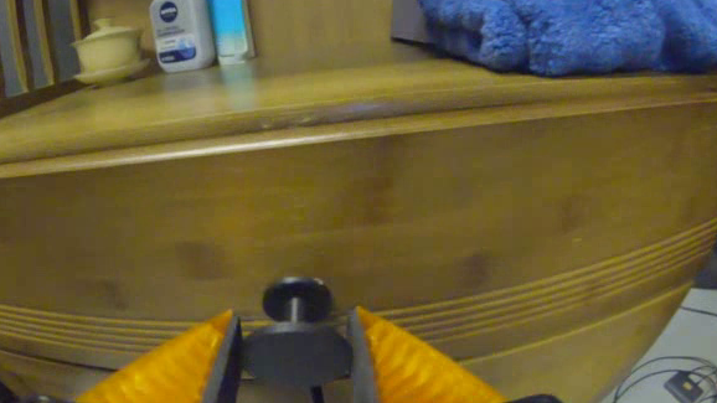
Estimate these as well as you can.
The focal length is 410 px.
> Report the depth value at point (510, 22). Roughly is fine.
The camera is 15 cm from point (510, 22).
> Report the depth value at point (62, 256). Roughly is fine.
The camera is 13 cm from point (62, 256).
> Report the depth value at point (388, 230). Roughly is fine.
The camera is 15 cm from point (388, 230).
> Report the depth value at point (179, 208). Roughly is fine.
The camera is 13 cm from point (179, 208).
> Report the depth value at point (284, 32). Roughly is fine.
The camera is 43 cm from point (284, 32).
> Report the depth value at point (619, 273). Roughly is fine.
The camera is 18 cm from point (619, 273).
